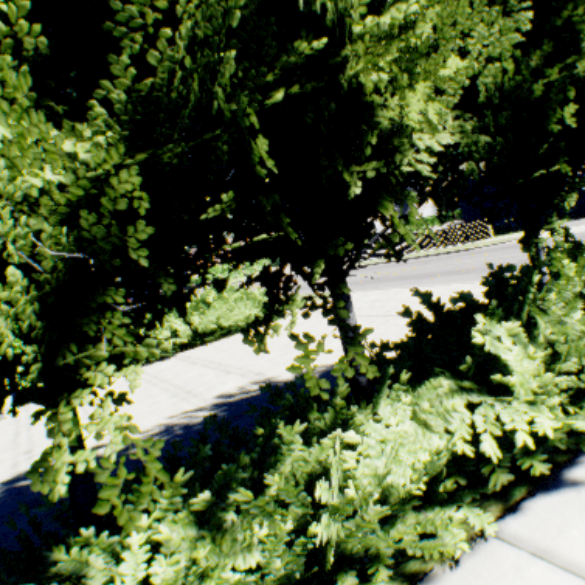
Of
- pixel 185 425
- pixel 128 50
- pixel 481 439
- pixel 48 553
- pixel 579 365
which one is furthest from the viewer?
pixel 185 425

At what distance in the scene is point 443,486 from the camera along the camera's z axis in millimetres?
3629

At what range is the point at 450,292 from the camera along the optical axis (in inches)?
520

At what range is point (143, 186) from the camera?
8.78ft

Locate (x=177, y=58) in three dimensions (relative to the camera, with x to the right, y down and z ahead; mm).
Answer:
(-542, -1130, 2338)

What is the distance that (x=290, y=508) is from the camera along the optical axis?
2965 millimetres

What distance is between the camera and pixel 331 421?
3.72 meters

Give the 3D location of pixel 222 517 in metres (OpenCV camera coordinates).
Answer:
(-0.39, 1.32, 3.19)

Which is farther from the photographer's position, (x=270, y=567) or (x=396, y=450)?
(x=396, y=450)

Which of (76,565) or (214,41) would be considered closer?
(214,41)

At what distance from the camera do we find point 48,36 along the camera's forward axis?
288cm

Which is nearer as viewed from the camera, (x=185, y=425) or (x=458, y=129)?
(x=458, y=129)

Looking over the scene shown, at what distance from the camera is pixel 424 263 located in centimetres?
2481

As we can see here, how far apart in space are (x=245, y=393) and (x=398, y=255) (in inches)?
219

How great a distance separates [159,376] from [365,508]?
10.2m

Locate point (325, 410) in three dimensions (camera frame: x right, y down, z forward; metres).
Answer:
(0.27, 0.87, 3.85)

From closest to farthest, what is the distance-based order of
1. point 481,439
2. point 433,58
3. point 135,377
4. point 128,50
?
1. point 135,377
2. point 128,50
3. point 433,58
4. point 481,439

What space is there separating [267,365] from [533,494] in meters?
7.50

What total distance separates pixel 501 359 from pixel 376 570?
1865 millimetres

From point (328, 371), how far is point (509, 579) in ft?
19.8

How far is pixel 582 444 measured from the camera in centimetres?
351

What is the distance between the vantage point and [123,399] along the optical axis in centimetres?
258

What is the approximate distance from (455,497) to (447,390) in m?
0.76
